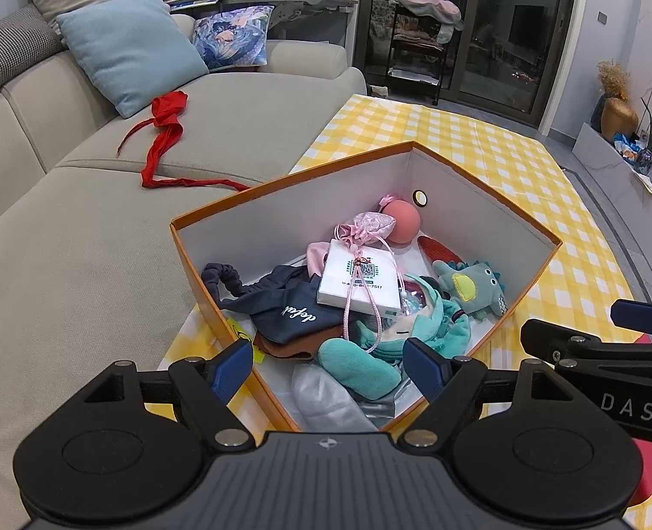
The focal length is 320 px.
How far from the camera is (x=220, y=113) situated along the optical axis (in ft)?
2.064

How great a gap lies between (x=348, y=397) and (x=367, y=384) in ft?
0.079

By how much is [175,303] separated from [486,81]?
270.8 cm

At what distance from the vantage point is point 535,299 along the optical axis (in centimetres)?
34.0

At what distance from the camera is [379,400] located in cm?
22.7

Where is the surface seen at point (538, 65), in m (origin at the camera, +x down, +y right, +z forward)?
(-1.593, 1.690, 1.774)

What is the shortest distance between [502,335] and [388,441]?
12.01 inches

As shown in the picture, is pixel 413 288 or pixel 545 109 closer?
pixel 413 288

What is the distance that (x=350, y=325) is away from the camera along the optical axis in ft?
0.857

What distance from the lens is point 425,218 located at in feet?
1.273

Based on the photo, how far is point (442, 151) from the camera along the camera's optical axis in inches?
23.09

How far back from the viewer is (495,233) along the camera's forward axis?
1.024 ft

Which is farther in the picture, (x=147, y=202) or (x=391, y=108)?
(x=391, y=108)

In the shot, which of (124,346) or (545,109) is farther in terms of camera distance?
(545,109)

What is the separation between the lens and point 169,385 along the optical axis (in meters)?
0.082

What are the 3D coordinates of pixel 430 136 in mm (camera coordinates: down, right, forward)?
(-278, 226, 632)

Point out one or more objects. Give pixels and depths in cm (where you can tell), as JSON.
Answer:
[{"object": "white packet", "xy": [360, 277], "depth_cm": 27.5}, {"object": "orange box", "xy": [533, 275]}, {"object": "navy cap", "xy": [283, 310], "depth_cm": 26.7}]

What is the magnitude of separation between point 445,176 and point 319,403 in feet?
0.895
